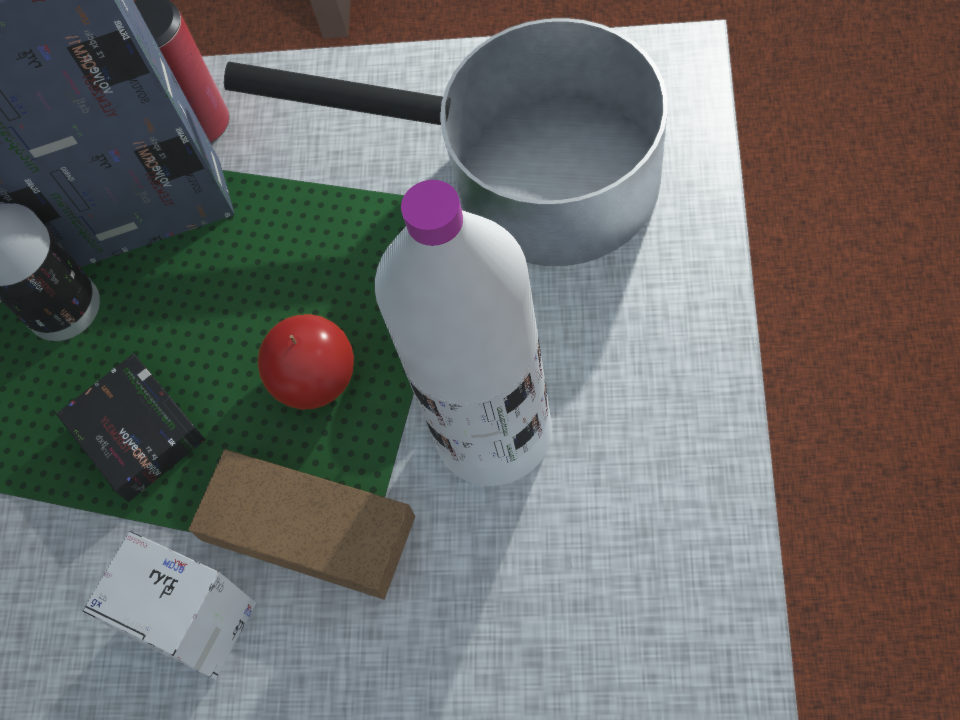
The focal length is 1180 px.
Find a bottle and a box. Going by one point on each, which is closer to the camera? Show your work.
Bottle: at (466, 336), depth ≈ 64.7 cm
Box: at (130, 428), depth ≈ 88.2 cm
Compare the depths: 64.7 < 88.2
Answer: bottle
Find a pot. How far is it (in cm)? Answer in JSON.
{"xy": [529, 131], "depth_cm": 98.5}
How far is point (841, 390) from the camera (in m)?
1.800
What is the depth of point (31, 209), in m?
0.900
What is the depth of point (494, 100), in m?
0.973
